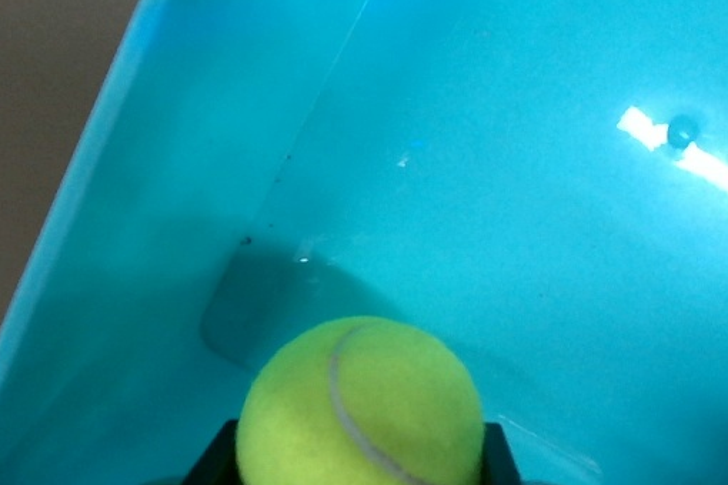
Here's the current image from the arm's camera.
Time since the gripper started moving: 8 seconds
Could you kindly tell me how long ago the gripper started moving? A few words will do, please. 8 seconds ago
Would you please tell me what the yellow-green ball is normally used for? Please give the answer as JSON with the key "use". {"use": "playing tennis"}
Give the straight-line distance between the ball at x=361, y=464 and the tool tip. (Unit: cm) Reply in plain English. About 5.4 centimeters.
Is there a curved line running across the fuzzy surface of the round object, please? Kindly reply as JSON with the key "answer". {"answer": "yes"}
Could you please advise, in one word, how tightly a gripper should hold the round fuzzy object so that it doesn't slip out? Firmly
